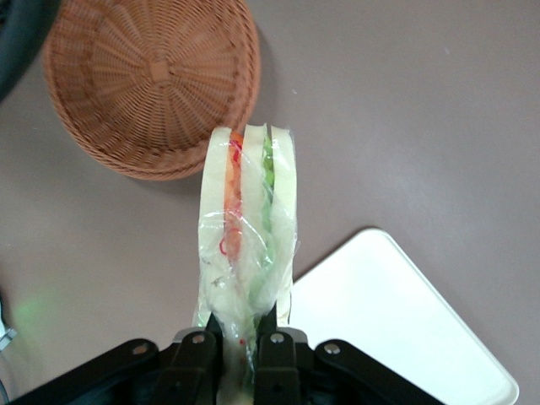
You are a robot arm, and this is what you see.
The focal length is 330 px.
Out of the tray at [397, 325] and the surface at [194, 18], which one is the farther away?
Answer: the tray at [397, 325]
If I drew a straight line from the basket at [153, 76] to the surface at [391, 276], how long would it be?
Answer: 45.6 cm
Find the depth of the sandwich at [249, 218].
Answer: 13.9 cm
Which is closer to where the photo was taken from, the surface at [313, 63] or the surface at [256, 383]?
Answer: the surface at [256, 383]
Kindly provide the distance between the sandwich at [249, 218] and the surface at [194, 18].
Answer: 40.4 cm
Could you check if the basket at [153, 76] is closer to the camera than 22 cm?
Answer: nope
